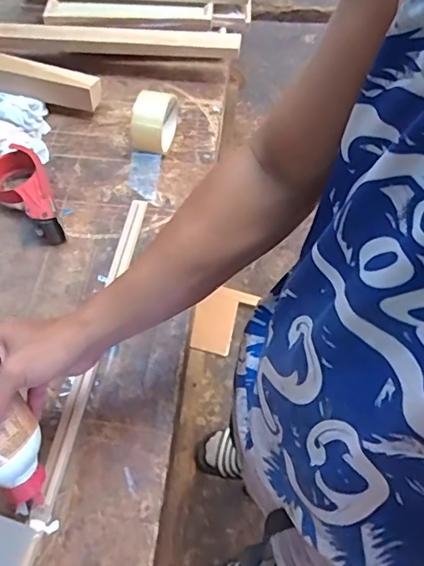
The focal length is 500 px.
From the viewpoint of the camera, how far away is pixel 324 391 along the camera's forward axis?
0.350 metres

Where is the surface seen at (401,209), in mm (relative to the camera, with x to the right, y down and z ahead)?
(101, -40, 269)

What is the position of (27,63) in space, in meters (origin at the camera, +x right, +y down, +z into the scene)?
(-0.303, -0.359, 0.774)

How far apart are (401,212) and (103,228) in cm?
50.6

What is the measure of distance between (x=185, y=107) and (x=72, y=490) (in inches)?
23.50

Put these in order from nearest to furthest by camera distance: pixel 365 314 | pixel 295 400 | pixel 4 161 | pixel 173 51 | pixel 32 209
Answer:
pixel 365 314
pixel 295 400
pixel 32 209
pixel 4 161
pixel 173 51

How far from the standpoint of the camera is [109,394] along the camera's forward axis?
593mm

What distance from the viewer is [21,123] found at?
75.6 cm

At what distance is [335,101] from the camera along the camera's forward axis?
1.242ft

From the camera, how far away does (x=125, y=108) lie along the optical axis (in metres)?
0.819

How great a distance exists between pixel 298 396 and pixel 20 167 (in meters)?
0.566

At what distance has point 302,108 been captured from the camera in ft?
1.261

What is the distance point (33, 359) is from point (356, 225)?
289 millimetres

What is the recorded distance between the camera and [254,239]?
43.7 centimetres

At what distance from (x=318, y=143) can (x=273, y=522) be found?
12.80 inches

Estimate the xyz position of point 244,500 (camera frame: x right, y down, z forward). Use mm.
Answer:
(80, 546, 1364)

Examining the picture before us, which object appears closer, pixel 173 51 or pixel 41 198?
pixel 41 198

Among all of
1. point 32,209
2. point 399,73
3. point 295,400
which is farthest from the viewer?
point 32,209

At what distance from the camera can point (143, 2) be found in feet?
2.751

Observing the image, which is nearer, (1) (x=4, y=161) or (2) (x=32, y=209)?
(2) (x=32, y=209)

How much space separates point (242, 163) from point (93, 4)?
2.062 ft

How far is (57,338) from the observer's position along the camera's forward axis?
438 millimetres

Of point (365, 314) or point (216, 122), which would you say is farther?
point (216, 122)
